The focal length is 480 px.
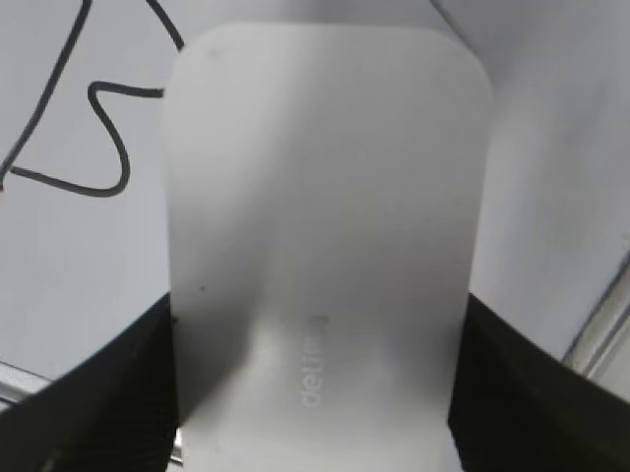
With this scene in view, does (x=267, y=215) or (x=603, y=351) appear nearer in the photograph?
(x=267, y=215)

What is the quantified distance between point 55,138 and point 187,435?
0.14 m

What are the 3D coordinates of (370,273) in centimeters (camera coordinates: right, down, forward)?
(1.2, 1.2, 10.7)

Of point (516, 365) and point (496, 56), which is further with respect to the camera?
point (496, 56)

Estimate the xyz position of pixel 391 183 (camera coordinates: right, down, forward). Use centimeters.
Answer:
(1.6, -0.7, 10.2)

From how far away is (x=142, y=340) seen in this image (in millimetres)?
90

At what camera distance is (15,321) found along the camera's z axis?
0.745ft

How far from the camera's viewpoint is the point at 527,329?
21.5 centimetres

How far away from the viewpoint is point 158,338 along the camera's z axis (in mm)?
93

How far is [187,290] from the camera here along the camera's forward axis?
0.10 metres

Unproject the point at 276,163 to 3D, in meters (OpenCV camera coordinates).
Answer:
(-0.009, -0.011, 0.102)

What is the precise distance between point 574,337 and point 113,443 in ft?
0.67

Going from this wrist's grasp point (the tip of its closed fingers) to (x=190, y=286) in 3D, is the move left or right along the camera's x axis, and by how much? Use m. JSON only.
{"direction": "left", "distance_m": 0.026}

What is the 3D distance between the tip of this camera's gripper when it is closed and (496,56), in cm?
12.7

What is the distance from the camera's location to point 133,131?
0.20 metres

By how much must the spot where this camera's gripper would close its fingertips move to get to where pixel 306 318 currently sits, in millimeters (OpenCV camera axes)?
(-1, -2, -10)

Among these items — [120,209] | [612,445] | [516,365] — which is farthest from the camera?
[120,209]

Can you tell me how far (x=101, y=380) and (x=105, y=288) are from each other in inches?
6.07

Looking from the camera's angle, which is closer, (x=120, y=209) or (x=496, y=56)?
(x=496, y=56)

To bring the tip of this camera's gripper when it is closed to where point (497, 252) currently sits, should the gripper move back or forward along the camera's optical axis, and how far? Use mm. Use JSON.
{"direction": "forward", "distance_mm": 84}

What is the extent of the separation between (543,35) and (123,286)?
0.20 meters

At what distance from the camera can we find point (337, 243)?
0.11 meters

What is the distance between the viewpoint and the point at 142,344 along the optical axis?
0.09 metres

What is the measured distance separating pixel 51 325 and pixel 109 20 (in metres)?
0.14

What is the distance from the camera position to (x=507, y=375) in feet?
0.27

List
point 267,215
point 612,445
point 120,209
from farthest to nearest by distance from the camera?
point 120,209
point 267,215
point 612,445
